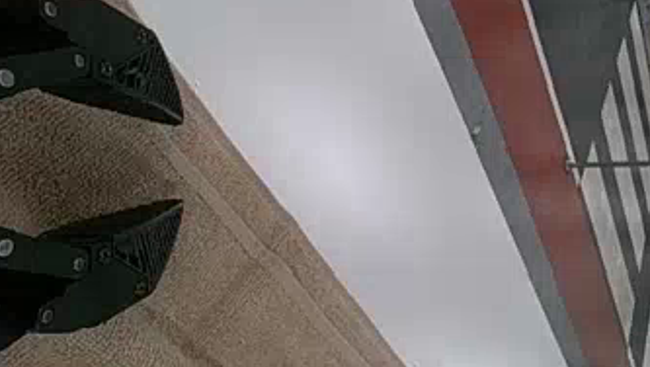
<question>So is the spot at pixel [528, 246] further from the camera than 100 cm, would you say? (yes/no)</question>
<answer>Yes.</answer>
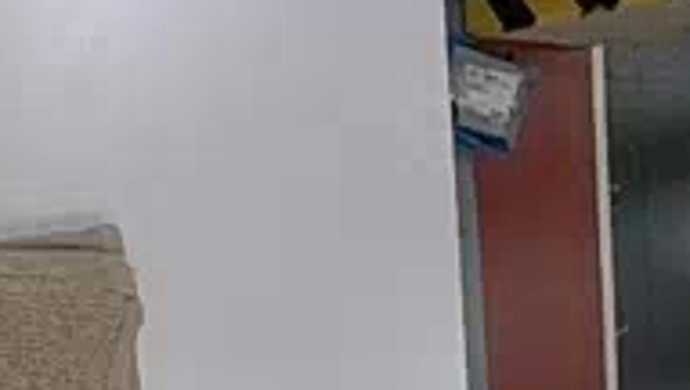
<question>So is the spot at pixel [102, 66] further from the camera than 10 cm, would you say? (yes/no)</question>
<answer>Yes.</answer>
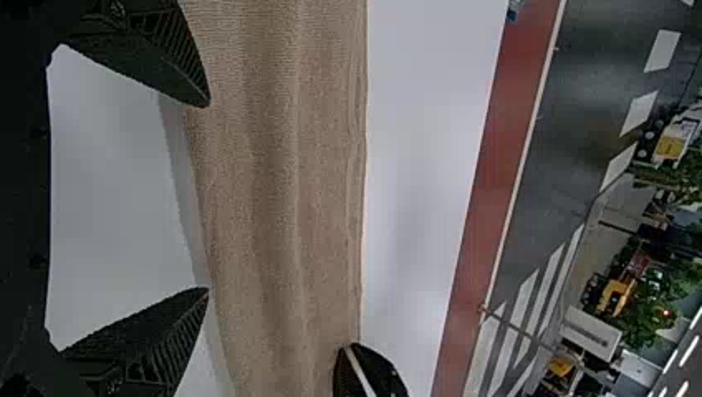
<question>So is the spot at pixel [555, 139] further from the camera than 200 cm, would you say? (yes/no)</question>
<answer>Yes.</answer>
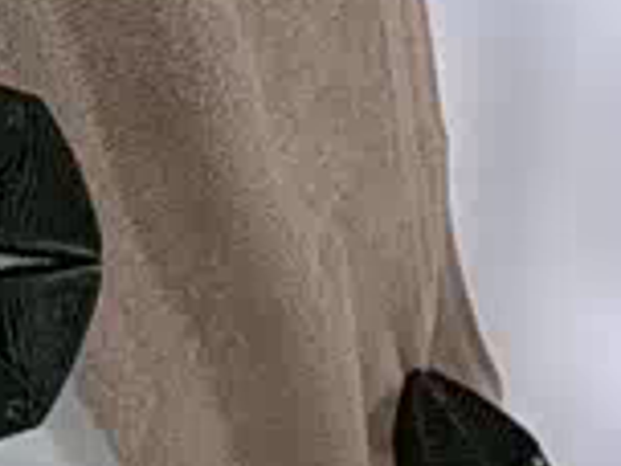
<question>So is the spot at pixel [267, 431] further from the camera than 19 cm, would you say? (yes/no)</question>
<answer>Yes.</answer>
